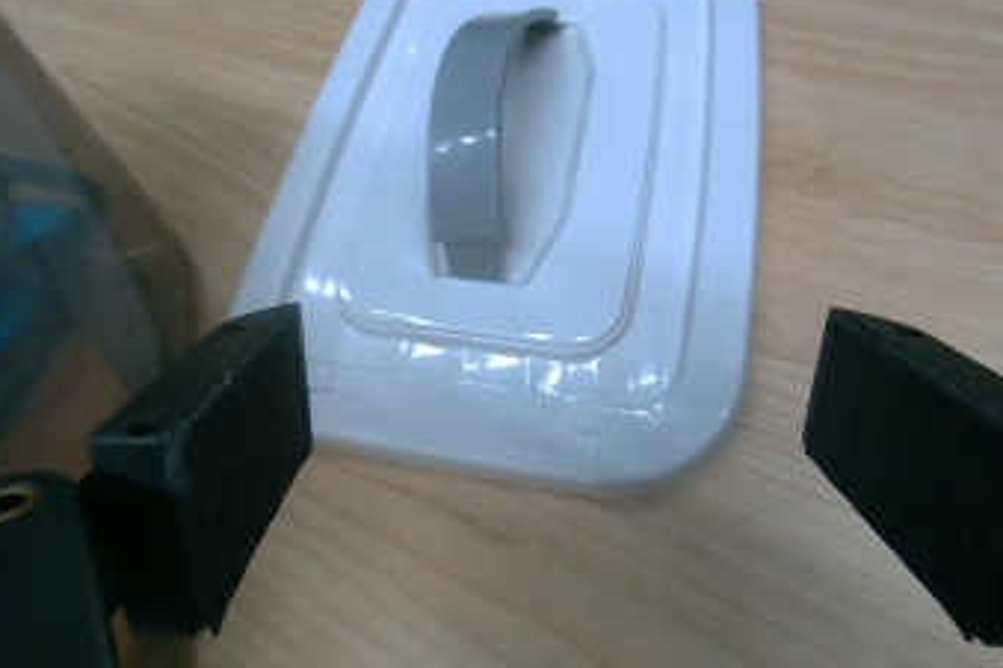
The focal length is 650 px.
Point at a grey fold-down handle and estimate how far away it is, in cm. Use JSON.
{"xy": [468, 155], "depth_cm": 19.6}
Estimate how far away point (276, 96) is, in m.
0.283
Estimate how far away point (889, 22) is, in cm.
25.0
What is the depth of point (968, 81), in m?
0.231
